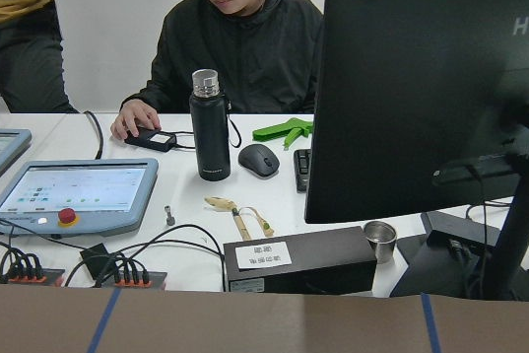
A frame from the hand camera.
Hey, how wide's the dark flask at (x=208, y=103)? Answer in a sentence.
That'd be about 64 mm.
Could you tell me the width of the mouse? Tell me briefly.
Just about 63 mm.
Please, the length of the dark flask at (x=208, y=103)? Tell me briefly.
around 228 mm
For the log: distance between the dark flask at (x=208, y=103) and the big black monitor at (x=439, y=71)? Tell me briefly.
Roughly 461 mm in a straight line.
